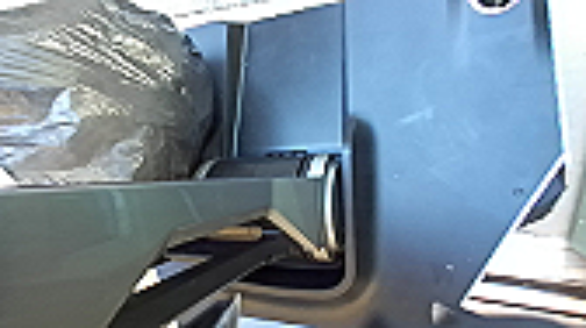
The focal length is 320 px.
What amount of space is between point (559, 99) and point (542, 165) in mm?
73

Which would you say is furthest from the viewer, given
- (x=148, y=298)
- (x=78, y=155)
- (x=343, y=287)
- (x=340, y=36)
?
(x=340, y=36)

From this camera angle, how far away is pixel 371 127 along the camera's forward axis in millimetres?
398

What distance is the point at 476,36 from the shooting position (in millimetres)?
368

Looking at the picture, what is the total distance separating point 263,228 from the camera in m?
0.290

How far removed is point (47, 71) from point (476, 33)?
450 millimetres

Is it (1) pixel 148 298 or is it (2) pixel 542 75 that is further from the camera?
(2) pixel 542 75

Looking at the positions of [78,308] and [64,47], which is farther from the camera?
[64,47]

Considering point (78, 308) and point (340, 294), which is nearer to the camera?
point (78, 308)

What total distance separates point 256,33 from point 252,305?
0.424m

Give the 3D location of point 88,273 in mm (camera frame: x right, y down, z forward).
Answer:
(-79, 43, 122)

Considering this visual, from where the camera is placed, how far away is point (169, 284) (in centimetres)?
17.4

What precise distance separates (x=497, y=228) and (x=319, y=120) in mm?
260

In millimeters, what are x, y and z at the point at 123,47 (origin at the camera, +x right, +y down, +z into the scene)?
(-173, -120, 324)

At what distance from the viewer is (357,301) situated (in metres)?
0.375

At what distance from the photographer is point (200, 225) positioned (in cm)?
17.6

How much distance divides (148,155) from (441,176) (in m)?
0.325

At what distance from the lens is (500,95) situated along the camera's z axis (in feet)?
1.164

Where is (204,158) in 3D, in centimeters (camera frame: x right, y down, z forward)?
(-13.4, -0.8, 47.9)

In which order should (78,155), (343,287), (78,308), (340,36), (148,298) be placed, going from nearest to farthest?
(78,308) < (148,298) < (78,155) < (343,287) < (340,36)

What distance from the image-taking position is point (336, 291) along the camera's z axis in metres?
0.363

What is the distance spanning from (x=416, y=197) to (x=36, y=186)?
35.0 cm

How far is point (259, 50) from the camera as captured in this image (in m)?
0.523
